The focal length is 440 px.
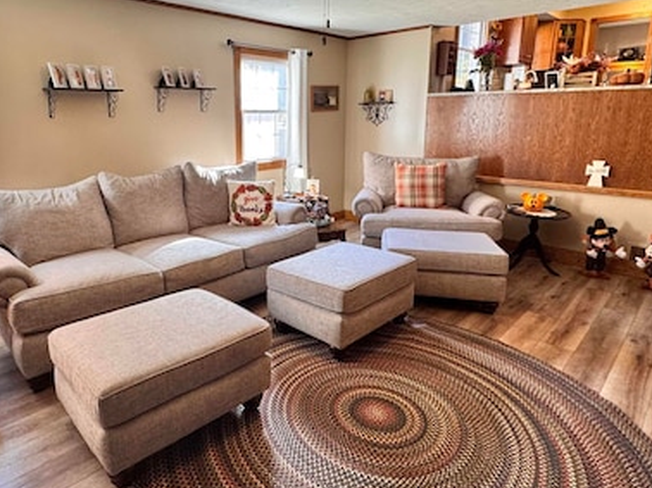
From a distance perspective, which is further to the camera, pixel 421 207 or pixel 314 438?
pixel 421 207

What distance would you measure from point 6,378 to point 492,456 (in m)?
2.32

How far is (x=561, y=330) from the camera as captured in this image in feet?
10.0

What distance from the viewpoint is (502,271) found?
3.07 metres

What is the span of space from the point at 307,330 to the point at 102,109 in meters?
2.27

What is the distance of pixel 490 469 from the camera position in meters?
1.87

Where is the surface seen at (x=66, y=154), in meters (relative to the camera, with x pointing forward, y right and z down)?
(2.94, -1.93, -0.67)

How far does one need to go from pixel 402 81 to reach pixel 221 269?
10.9 feet

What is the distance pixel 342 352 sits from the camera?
8.24 ft

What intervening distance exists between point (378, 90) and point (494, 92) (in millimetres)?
1282

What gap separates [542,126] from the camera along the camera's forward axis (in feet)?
14.1

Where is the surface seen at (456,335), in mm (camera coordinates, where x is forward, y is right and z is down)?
(2881, 746, 530)

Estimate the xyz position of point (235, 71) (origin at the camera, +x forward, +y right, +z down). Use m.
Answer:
(4.01, -0.89, -1.67)

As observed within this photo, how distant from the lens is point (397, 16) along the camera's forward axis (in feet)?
13.5

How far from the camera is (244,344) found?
5.92 ft

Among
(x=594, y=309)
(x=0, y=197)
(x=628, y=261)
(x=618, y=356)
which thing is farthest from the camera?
(x=628, y=261)

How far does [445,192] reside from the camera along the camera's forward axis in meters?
4.31

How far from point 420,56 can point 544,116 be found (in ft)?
4.56

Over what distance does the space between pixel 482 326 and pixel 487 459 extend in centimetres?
120

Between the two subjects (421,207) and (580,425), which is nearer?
(580,425)

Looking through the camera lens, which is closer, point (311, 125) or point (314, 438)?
point (314, 438)

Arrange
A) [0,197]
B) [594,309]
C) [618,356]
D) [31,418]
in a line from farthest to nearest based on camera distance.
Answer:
[594,309]
[618,356]
[0,197]
[31,418]

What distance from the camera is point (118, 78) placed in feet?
10.2
